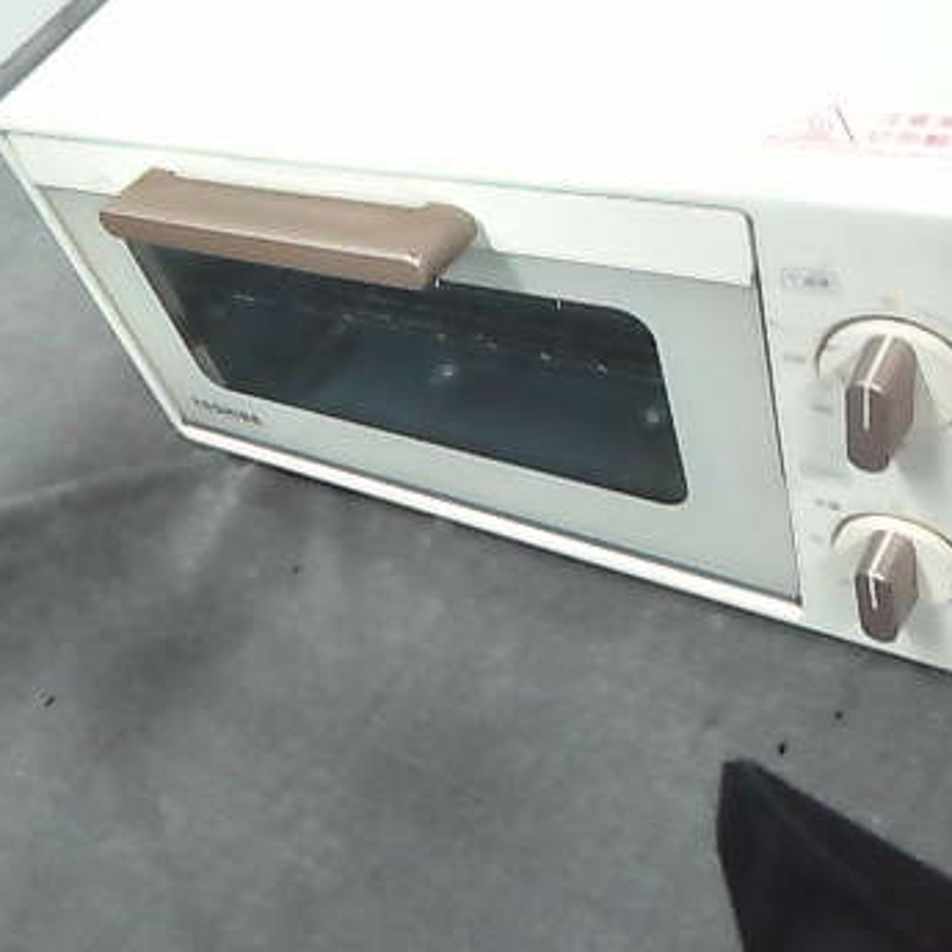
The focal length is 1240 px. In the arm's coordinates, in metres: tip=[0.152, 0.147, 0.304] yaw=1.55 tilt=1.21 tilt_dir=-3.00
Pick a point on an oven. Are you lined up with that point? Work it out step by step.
Oven: at (602, 155)
Going straight down, the gripper lands: below the picture
Error right in the picture ~ 0.046 m
Error up in the picture ~ 0.225 m
Picture right, in the arm's axes = (cos(yaw), sin(yaw)) = (cos(1.55), sin(1.55)) = (0.021, 1.000)
Picture up, in the arm's axes = (-sin(yaw), cos(yaw)) = (-1.000, 0.021)
Move = error right * picture right + error up * picture up = 0.046 * (0.021, 1.000) + 0.225 * (-1.000, 0.021) = (-0.224, 0.051) m
New position = tip + move = (0.152, 0.147) + (-0.224, 0.051) = (-0.072, 0.198) m
Length of the move = sqrt((-0.224)**2 + 0.051**2) = 0.230 m
Lined up (within 0.02 m)? 0.230 >= 0.02, so no
